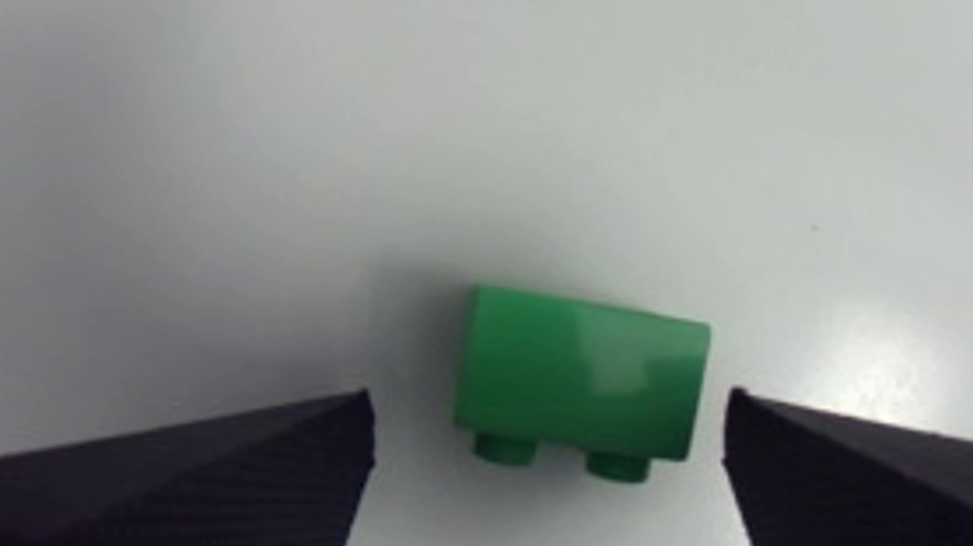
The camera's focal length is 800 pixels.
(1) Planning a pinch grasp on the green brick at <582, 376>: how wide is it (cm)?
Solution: approx. 1.9cm
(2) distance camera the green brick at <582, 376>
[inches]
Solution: approx. 4.0in
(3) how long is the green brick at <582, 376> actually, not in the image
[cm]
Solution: approx. 3.2cm
